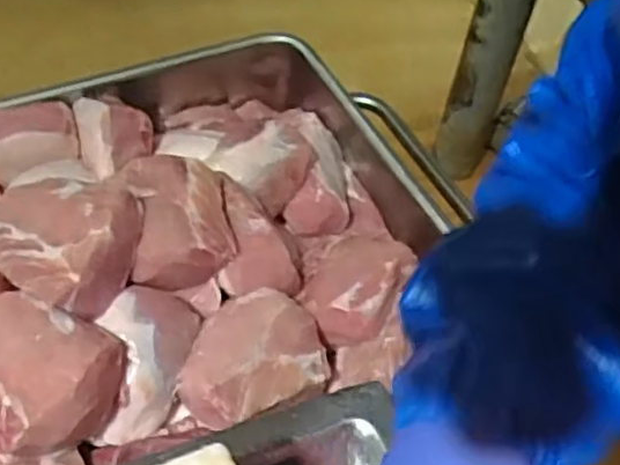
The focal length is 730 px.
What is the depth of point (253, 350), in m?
0.688
